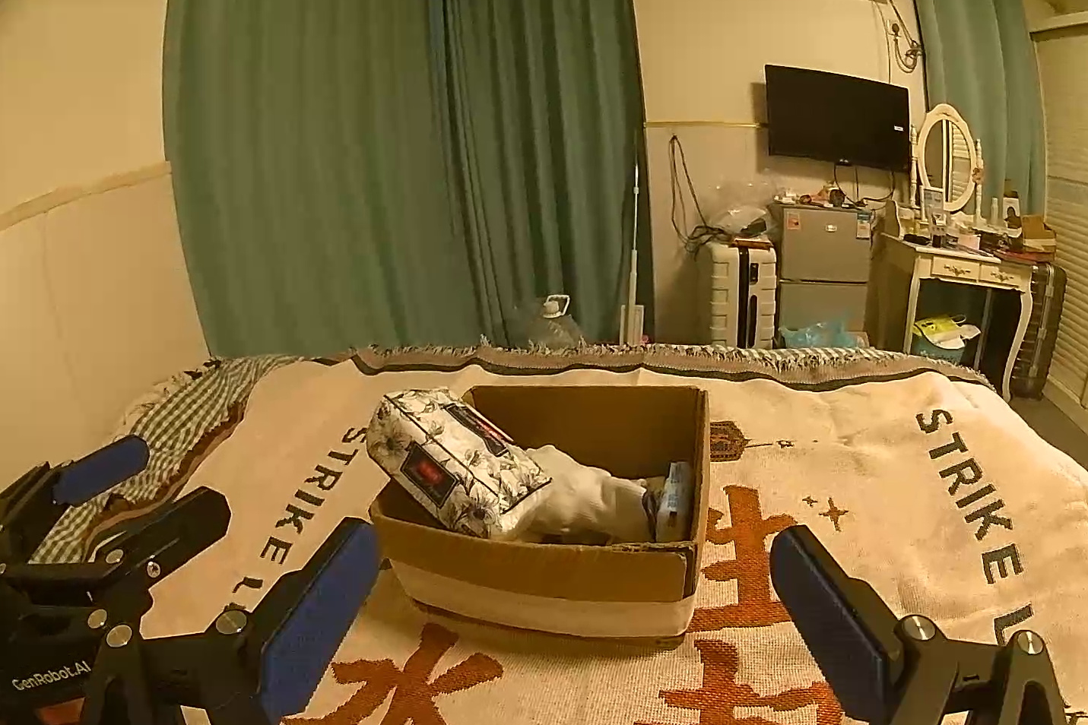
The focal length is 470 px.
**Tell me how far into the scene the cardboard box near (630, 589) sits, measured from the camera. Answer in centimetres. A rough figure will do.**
The depth is 25 cm.

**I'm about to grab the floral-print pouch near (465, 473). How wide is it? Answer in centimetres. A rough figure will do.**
Maybe 7 cm.

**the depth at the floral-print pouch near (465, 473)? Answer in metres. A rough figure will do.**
It's about 0.28 m away.

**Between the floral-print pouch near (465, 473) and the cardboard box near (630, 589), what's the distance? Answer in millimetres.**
That's roughly 120 mm.

